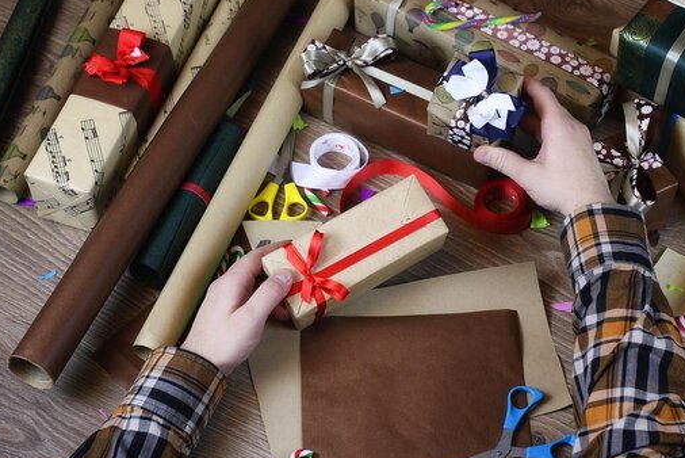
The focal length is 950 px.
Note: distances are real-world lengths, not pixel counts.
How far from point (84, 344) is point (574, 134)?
2.33 ft

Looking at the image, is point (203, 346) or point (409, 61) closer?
point (203, 346)

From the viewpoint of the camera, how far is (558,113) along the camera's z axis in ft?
4.04

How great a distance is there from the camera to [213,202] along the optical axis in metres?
1.31

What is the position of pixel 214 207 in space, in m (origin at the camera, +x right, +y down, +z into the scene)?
(-0.18, -0.03, 1.30)

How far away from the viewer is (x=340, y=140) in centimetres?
139

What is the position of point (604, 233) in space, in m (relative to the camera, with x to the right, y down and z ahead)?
(0.32, 0.01, 1.13)

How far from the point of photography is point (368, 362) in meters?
1.23

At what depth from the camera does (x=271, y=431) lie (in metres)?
1.20

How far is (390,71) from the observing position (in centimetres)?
135

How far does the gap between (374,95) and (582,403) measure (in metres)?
0.51

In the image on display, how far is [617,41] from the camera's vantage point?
4.22 feet

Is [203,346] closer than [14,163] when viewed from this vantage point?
Yes

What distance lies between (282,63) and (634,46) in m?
0.54

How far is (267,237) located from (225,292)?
0.54ft

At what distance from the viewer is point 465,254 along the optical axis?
1.32m

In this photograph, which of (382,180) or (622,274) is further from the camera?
(382,180)

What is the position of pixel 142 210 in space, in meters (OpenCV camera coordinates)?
(-0.27, -0.02, 1.29)

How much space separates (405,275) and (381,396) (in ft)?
0.59

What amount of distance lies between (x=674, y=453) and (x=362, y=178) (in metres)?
0.57

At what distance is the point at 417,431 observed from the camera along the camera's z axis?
46.7 inches
